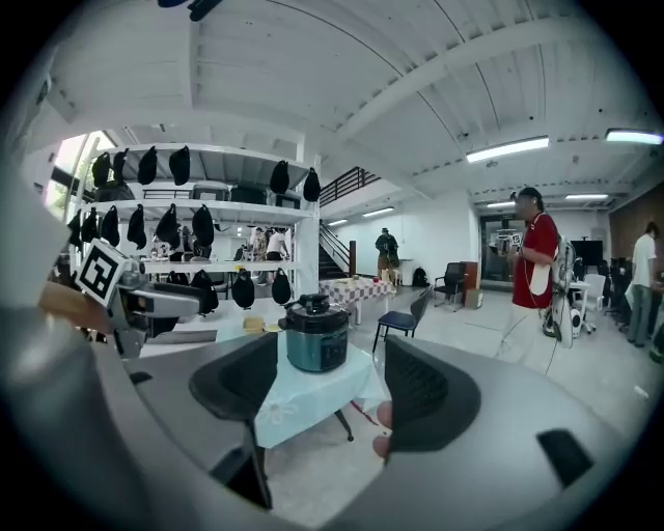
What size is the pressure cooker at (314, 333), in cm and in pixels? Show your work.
Physical span ≈ 22.8 cm
Opposite edges: (285, 333), (348, 333)
Apparent span = 348 - 285 = 63 px
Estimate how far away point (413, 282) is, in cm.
407.9
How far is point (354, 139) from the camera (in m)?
2.08
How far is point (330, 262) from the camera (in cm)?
500.7
